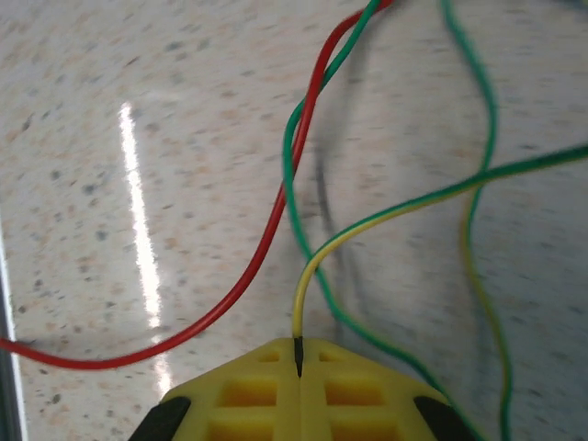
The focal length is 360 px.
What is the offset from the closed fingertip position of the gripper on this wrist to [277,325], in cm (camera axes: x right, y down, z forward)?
(-0.8, 0.0, 2.9)

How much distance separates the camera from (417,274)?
0.12 m

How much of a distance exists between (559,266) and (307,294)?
0.09 meters

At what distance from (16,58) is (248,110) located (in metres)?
0.08

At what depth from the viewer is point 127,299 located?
0.399 feet

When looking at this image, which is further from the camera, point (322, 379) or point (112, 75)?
point (112, 75)

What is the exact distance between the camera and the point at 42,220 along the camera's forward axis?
4.80 inches

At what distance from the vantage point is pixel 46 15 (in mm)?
124

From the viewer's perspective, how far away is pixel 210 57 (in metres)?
0.12

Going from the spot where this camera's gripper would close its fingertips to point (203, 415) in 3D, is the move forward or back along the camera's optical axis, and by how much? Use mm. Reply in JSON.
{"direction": "back", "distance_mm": 34}

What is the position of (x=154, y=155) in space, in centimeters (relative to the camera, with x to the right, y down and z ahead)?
(-4.8, -2.3, 12.3)

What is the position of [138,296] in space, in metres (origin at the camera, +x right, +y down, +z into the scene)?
(-0.053, 0.025, 0.122)

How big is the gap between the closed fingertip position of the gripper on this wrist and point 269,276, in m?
0.04

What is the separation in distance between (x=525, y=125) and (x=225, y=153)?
0.343 feet

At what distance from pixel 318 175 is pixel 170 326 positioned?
0.07 meters

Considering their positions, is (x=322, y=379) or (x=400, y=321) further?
(x=400, y=321)

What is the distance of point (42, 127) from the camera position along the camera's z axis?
0.12 m

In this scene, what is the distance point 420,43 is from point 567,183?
0.07 metres

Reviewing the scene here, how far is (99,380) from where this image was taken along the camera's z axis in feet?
0.40

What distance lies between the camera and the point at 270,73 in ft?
0.41

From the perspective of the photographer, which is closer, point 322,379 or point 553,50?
point 322,379

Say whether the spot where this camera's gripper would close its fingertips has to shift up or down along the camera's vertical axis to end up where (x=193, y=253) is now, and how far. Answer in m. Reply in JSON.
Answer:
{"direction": "up", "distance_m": 0.025}

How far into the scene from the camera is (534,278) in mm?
123

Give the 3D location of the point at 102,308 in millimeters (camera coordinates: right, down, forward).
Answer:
(-66, 29, 121)

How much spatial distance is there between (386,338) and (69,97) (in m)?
0.14
